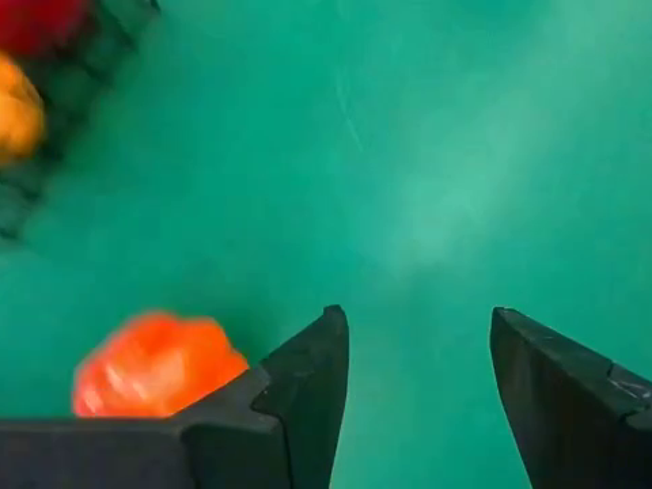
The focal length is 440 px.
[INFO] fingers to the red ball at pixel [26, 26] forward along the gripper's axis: 129 mm
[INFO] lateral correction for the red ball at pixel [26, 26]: left
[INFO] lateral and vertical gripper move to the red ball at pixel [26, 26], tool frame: left: 176 mm, up: 83 mm
